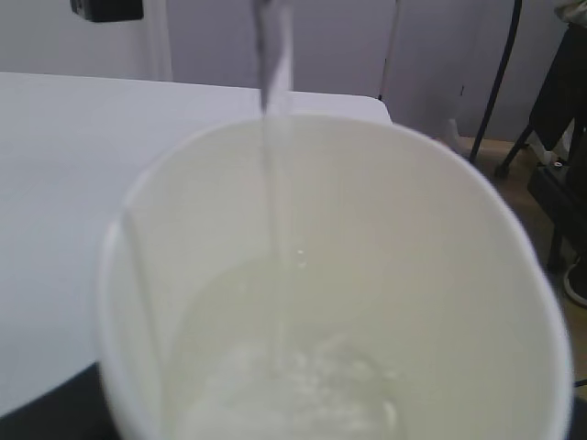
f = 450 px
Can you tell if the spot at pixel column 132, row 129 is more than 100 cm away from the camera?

no

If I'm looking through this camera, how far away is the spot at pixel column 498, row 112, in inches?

69.2 in

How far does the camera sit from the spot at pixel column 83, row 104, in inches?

19.8 in

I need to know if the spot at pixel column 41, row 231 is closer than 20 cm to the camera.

no

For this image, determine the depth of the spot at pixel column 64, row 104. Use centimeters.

49.9 cm

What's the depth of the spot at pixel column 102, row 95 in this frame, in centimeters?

52.4 cm

